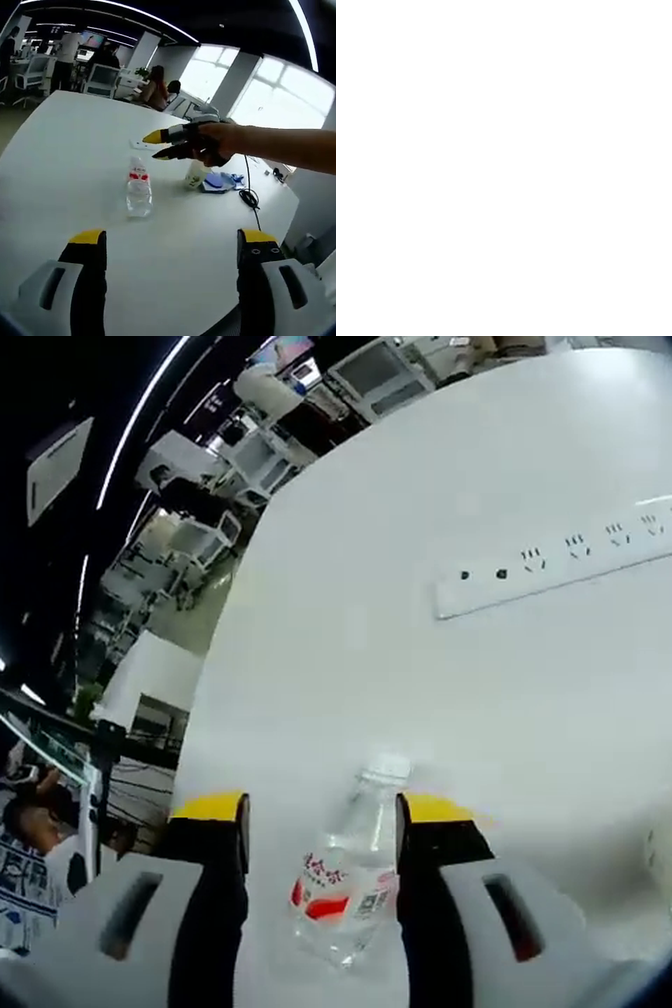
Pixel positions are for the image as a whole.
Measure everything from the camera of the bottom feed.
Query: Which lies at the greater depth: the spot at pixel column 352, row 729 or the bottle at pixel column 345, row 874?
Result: My answer is the spot at pixel column 352, row 729.
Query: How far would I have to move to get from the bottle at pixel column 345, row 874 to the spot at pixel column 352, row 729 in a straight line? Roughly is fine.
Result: Roughly 128 millimetres in a straight line.
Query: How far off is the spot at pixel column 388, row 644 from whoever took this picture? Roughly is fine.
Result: The spot at pixel column 388, row 644 sits about 256 millimetres away.
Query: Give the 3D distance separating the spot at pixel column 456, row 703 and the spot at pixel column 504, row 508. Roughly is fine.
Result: Straight line: 191 millimetres.
